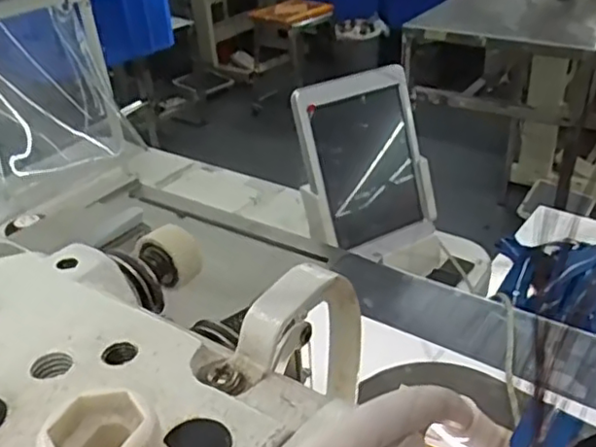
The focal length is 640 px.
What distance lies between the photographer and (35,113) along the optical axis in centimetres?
84.8

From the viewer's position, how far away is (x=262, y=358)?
141 millimetres

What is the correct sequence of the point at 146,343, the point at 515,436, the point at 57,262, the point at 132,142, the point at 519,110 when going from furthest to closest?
the point at 519,110
the point at 132,142
the point at 515,436
the point at 57,262
the point at 146,343

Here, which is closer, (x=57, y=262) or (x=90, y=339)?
(x=90, y=339)

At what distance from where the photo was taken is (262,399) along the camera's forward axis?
0.132m

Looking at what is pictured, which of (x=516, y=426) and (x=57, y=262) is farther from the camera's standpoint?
(x=516, y=426)

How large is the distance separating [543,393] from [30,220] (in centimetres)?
56.5

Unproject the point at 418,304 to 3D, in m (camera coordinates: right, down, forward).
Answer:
(0.107, 0.072, 0.557)

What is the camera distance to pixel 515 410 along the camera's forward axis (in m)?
0.442

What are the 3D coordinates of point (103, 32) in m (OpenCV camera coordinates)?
(-0.398, -0.393, 1.364)

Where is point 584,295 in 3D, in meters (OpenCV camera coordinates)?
(0.398, 0.100, 0.862)

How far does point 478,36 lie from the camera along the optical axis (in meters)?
1.624

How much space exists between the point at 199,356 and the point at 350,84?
601 millimetres

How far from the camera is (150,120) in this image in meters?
1.860

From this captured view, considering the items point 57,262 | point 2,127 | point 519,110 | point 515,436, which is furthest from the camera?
point 519,110

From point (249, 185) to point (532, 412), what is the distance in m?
0.618

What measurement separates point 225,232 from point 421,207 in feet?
0.813

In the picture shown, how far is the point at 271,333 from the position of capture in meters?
0.143

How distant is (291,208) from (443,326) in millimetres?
452

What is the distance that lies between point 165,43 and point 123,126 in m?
0.571

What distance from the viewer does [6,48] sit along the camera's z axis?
81.7cm

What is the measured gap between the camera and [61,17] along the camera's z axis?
878 millimetres
